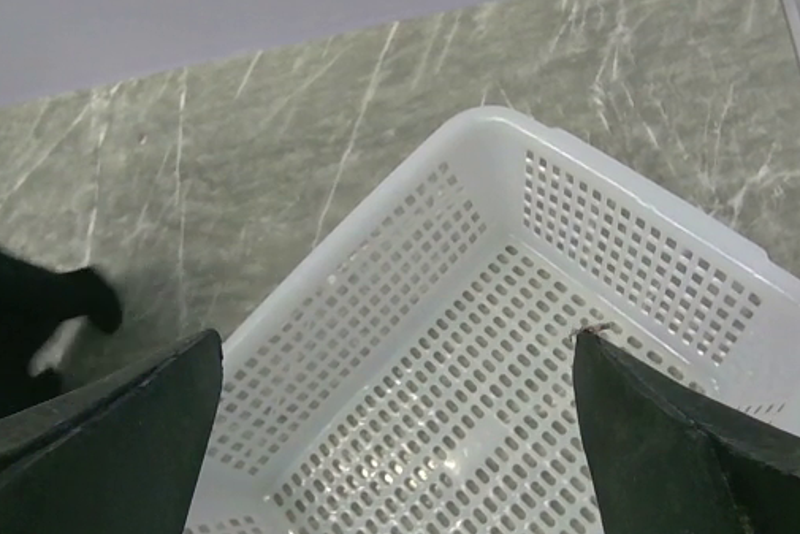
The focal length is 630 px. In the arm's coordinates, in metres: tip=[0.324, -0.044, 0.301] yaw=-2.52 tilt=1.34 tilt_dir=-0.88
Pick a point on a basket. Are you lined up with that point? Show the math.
Basket: at (395, 498)
Spot straight below the gripper: (544, 488)
Offset right in the picture ≈ -0.101 m
Offset up in the picture ≈ -0.003 m
Picture right, in the arm's axes = (cos(yaw), sin(yaw)) = (cos(-2.52), sin(-2.52)) = (-0.813, -0.582)
Picture up, in the arm's axes = (-sin(yaw), cos(yaw)) = (0.582, -0.813)
Move = offset right × picture right + offset up × picture up = -0.101 × (-0.813, -0.582) + (-0.003) × (0.582, -0.813) = (0.080, 0.061) m
Target = tip + move = (0.324, -0.044) + (0.080, 0.061) = (0.404, 0.017) m
Distance to move = √(0.080² + 0.061²) = 0.101 m
Lined up (within 0.02 m)? 0.101 ≥ 0.02, so no
